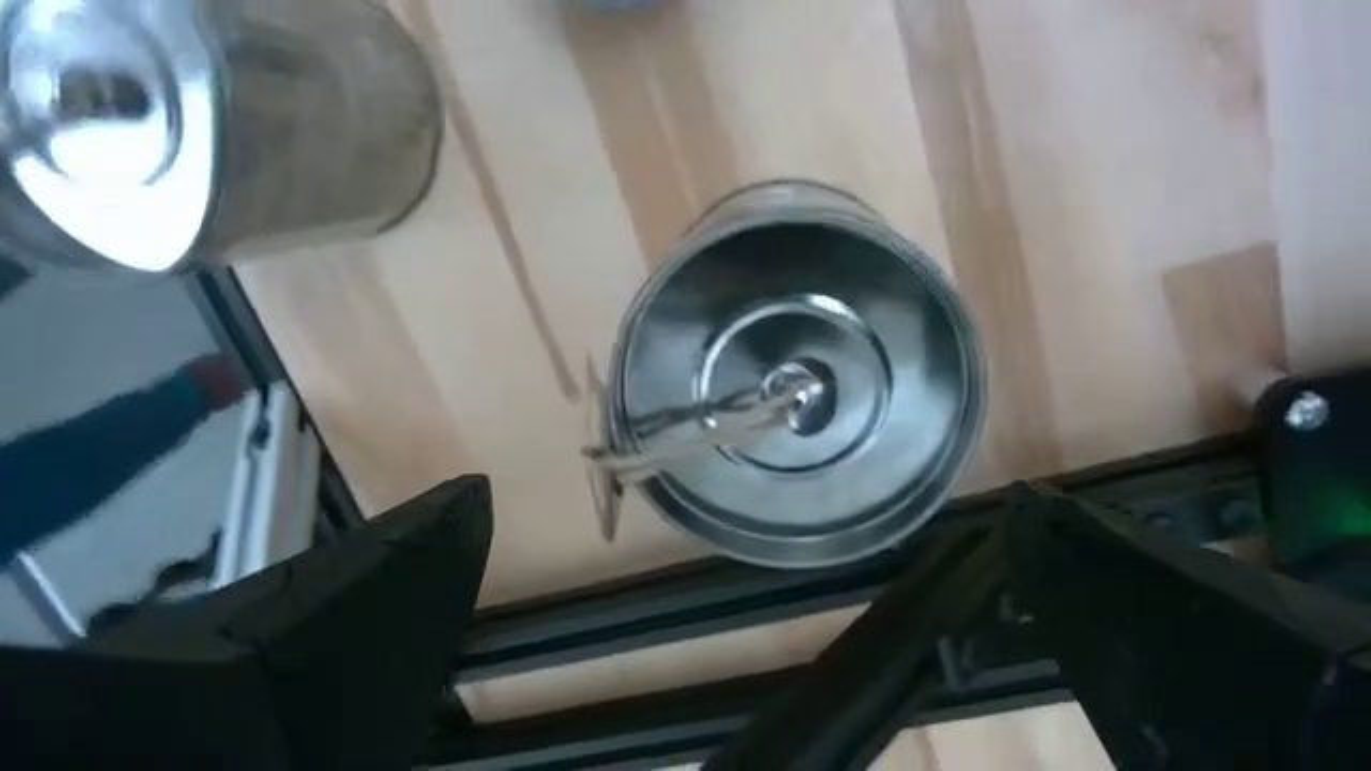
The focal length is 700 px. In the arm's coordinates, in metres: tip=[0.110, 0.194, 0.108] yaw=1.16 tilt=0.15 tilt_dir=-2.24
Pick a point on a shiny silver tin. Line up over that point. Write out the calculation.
Shiny silver tin: at (791, 401)
Spot straight below the gripper: (760, 426)
Gap right in the picture ≈ 0.007 m
Gap up in the picture ≈ 0.005 m
Picture right, in the arm's axes = (cos(yaw), sin(yaw)) = (cos(1.16), sin(1.16)) = (0.399, 0.917)
Picture up, in the arm's axes = (-sin(yaw), cos(yaw)) = (-0.917, 0.399)
Move = gap right * picture right + gap up * picture up = 0.007 * (0.399, 0.917) + 0.005 * (-0.917, 0.399) = (-0.002, 0.008) m
New position = tip + move = (0.110, 0.194) + (-0.002, 0.008) = (0.108, 0.202) m
Length of the move = sqrt((-0.002)^2 + 0.008^2) = 0.008 m
Lined up before moving (within 0.02 m)? 0.008 < 0.02, so yes
